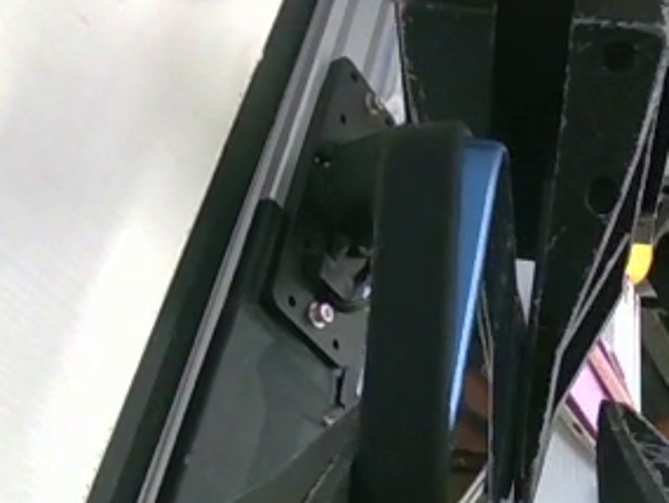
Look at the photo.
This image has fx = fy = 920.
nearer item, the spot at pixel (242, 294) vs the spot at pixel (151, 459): the spot at pixel (151, 459)
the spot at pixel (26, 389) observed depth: 35.3 cm
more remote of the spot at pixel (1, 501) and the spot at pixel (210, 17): the spot at pixel (210, 17)
